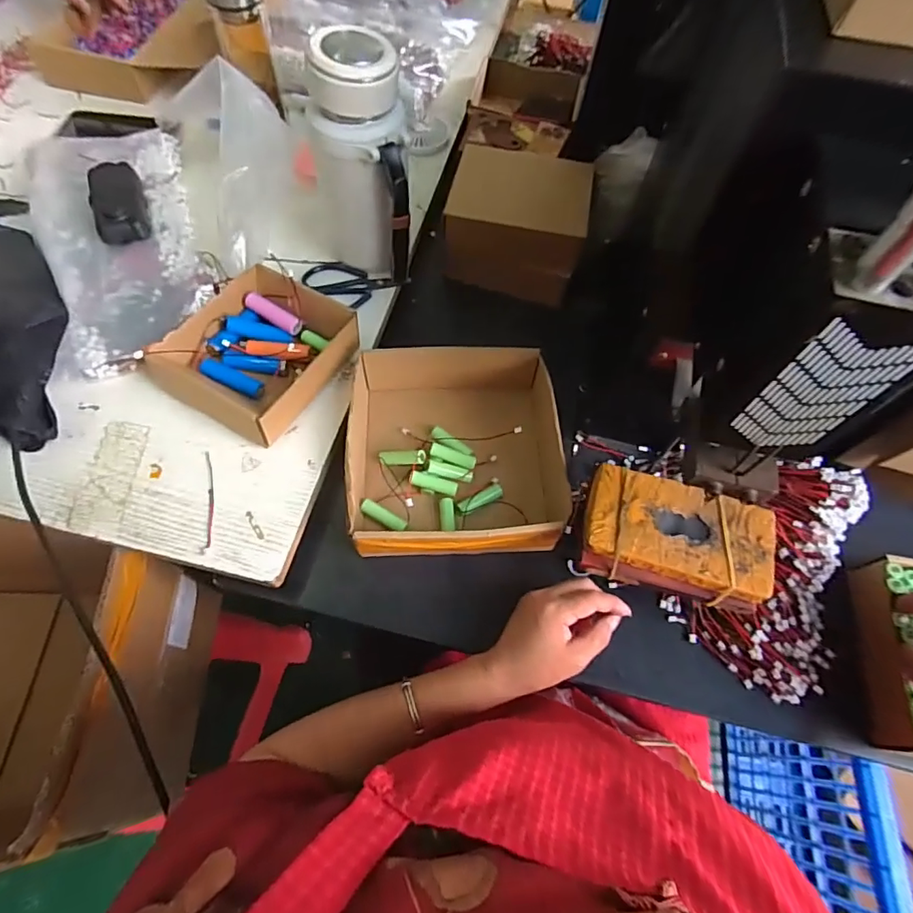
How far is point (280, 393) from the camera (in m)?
0.508
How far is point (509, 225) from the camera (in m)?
0.597
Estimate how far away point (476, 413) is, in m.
0.492
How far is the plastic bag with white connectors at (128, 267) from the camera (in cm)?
58.2
